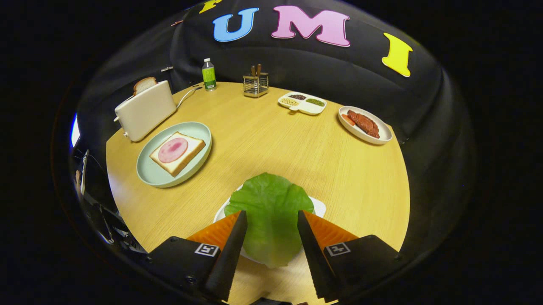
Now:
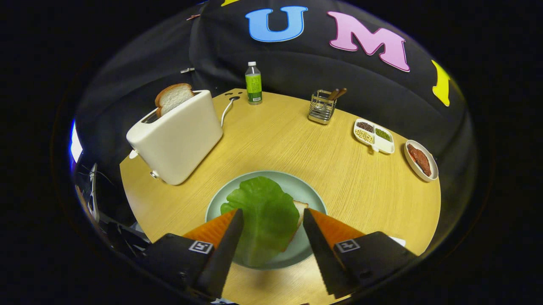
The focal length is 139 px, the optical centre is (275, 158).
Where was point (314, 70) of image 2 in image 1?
[260, 59]
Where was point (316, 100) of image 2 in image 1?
[247, 79]
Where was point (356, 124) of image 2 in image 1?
[287, 95]
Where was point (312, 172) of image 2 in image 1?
[222, 126]
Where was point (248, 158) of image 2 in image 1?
hidden
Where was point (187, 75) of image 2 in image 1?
[166, 73]
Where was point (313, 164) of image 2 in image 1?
[226, 122]
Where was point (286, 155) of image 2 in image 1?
[210, 118]
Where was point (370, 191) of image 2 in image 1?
[271, 139]
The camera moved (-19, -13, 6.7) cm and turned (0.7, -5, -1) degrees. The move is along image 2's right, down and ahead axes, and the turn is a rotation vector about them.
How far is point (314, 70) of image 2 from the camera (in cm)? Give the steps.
Same point in image 1: (260, 59)
Lens distortion: too large to triangulate
Depth by eye ≈ 47.0 cm
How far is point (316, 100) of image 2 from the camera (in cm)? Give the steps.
Same point in image 1: (247, 79)
Lens distortion: too large to triangulate
Depth by eye ≈ 39.5 cm
